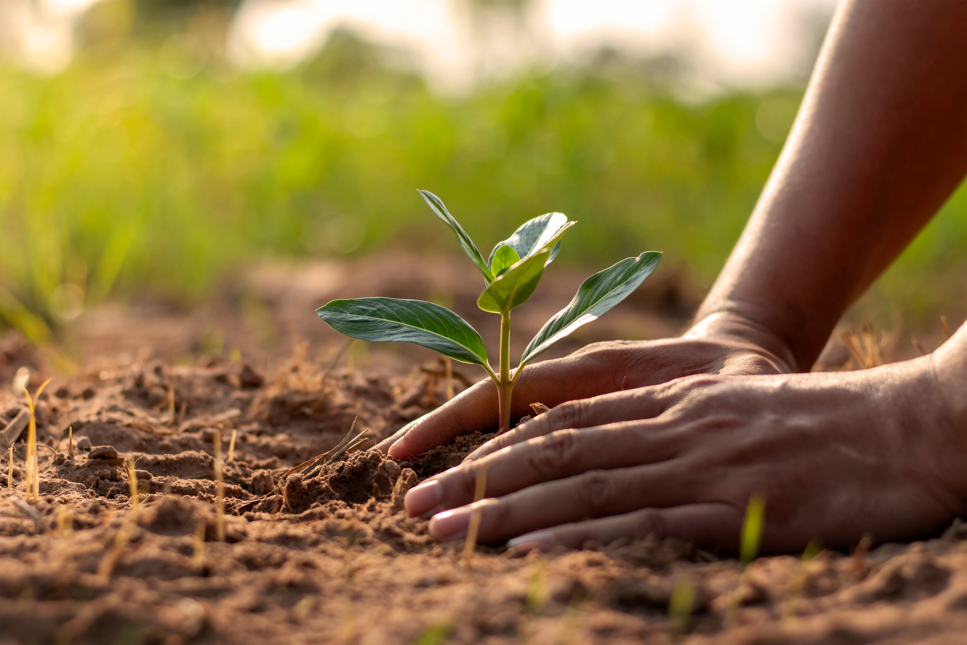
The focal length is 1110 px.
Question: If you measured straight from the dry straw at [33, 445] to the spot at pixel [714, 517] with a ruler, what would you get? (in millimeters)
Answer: roughly 229mm

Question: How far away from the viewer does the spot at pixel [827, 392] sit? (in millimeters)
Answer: roughly 352mm

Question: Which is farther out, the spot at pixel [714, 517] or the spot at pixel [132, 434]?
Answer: the spot at pixel [132, 434]

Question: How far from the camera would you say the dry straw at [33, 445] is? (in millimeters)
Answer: roughly 378mm

